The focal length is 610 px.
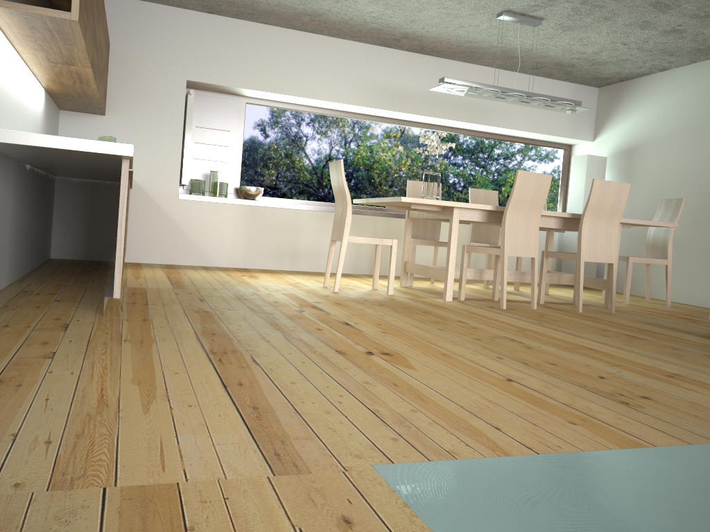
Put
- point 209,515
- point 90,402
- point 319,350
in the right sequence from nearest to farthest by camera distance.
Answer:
point 209,515 → point 90,402 → point 319,350

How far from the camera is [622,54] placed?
20.2 feet

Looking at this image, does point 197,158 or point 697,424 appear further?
point 197,158

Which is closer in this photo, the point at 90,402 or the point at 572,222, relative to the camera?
the point at 90,402

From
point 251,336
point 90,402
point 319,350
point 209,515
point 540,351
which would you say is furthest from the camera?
point 540,351

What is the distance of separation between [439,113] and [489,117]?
0.64 metres

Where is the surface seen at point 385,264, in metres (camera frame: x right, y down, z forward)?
(0.34, 0.18, 6.74)

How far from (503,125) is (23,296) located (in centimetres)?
546

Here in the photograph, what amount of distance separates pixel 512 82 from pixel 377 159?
181 centimetres

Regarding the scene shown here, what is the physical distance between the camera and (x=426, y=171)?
7309 millimetres

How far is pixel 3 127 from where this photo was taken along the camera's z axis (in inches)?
128

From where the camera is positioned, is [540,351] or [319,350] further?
[540,351]

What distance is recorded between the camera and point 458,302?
4688 millimetres

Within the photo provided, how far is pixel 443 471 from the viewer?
135 cm

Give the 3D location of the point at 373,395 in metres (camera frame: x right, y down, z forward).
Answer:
(0.06, 0.46, 1.91)

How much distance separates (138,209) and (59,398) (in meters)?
4.45

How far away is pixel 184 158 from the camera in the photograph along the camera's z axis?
19.6ft

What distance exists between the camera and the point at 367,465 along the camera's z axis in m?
1.35

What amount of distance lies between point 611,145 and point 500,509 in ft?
22.7

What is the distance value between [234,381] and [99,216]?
433 cm

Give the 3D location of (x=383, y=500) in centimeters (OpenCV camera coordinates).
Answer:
(6, 49, 118)

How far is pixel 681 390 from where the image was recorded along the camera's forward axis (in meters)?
2.32

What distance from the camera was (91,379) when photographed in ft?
6.01
